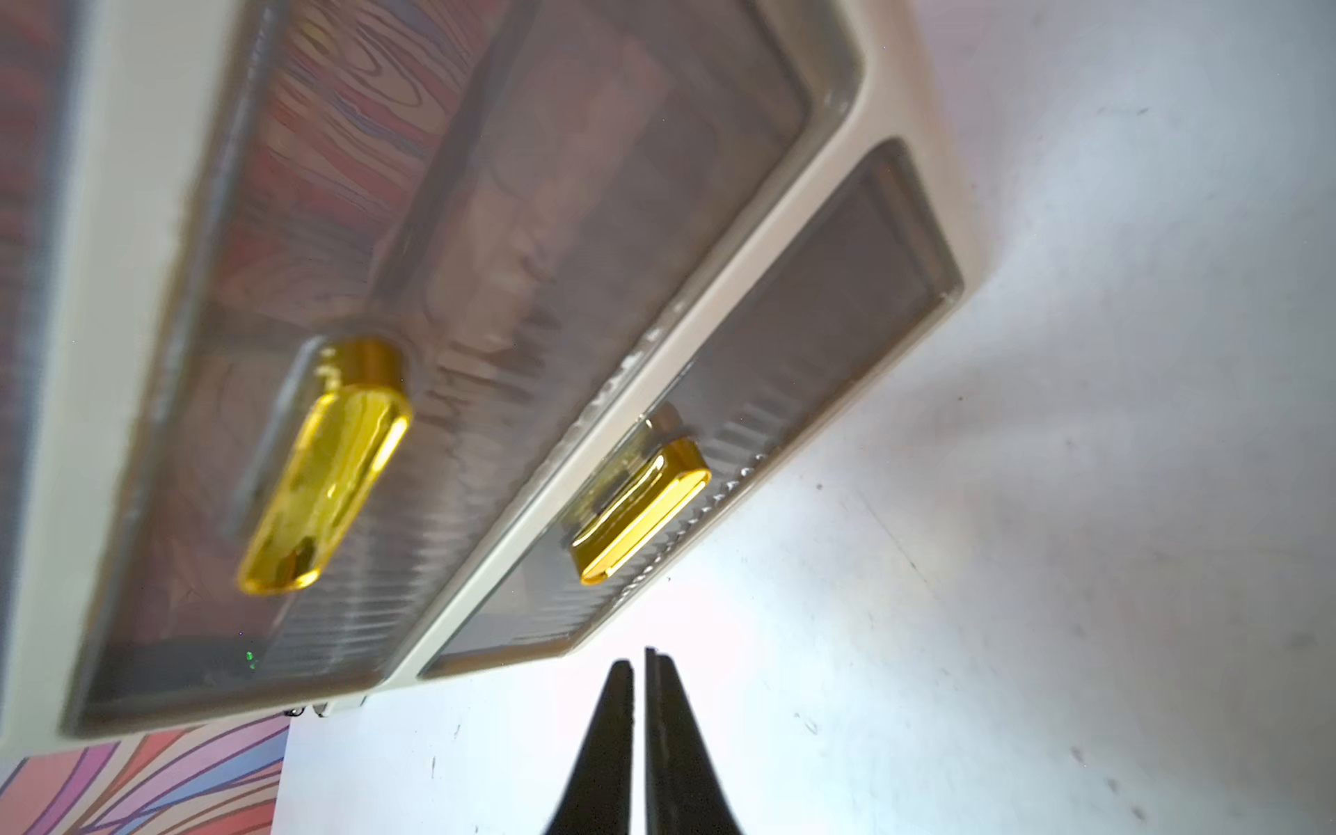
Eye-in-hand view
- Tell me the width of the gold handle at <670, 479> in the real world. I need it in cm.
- ~1.5 centimeters
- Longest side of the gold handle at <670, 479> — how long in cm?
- ~4.9 centimeters
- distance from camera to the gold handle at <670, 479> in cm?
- ~12.2 centimeters
